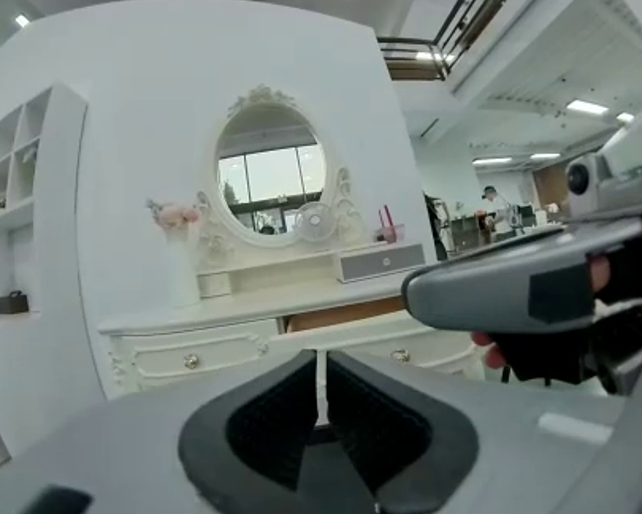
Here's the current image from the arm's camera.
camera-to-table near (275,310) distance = 51.8 centimeters
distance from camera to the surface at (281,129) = 96.6 centimeters
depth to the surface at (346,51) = 97.1 centimeters
